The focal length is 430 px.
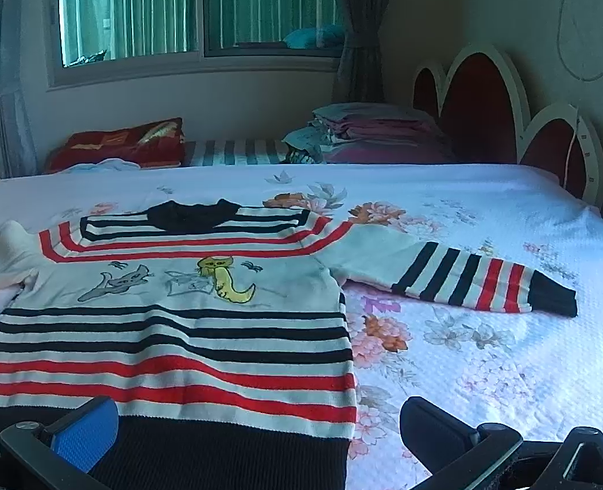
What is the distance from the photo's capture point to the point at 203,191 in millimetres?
825

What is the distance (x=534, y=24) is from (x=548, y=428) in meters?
1.417

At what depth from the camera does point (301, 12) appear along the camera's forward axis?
2.336 m

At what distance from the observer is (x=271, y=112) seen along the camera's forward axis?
2.252 metres

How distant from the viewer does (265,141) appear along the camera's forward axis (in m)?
2.223

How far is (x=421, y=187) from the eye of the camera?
87.0 cm

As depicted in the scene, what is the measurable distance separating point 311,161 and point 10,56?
1757 millimetres

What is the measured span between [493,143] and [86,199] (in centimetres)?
139.5

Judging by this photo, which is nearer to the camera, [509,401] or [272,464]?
[272,464]

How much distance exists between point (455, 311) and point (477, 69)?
55.35 inches

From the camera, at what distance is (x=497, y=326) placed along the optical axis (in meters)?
0.493

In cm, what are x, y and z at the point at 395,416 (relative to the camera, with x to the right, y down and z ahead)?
(9.2, 15.8, 37.2)

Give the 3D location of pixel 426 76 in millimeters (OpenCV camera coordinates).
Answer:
(658, -888, 2041)

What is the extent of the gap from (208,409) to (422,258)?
40.0 centimetres

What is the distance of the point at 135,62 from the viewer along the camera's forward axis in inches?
81.22

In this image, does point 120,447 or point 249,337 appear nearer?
point 120,447

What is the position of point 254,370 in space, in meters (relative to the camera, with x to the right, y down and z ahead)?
(-0.046, 0.125, 0.410)

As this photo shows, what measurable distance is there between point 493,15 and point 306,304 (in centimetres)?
164.4

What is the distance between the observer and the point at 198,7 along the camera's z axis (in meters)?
2.014

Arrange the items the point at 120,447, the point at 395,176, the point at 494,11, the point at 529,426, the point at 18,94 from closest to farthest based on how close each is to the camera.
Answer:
1. the point at 120,447
2. the point at 529,426
3. the point at 395,176
4. the point at 494,11
5. the point at 18,94

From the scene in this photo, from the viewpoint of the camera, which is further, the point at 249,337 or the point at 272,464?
the point at 249,337

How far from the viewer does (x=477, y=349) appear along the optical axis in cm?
45.5

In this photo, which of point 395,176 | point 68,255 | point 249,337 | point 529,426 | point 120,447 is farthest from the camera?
point 395,176
